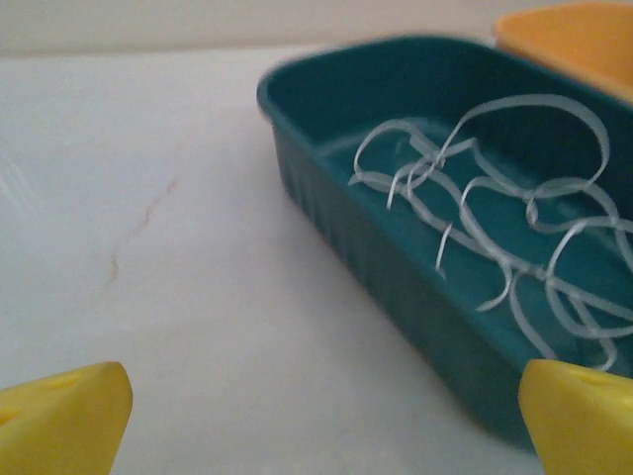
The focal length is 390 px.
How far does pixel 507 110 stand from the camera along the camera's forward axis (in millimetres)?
247

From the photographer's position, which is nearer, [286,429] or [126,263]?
[286,429]

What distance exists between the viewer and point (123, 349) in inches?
6.78

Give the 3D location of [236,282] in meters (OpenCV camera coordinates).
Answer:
(-0.041, 0.023, 0.198)

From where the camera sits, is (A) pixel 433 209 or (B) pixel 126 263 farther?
(A) pixel 433 209

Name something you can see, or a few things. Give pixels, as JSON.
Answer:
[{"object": "white cables", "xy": [495, 218]}]

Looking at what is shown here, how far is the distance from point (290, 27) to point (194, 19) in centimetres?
9.8

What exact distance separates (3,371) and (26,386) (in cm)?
11.7

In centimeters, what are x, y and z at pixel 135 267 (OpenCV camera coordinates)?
(-9.6, 1.6, 20.4)

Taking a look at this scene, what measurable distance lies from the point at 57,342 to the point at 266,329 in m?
0.094

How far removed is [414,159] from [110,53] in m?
0.341

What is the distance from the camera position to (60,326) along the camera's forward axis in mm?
180

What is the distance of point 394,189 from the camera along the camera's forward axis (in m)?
0.243

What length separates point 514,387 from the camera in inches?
4.34

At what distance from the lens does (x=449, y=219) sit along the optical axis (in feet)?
0.744

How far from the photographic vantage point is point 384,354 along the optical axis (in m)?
0.171

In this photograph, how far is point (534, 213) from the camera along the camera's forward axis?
0.747 ft

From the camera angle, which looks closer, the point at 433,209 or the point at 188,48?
the point at 433,209
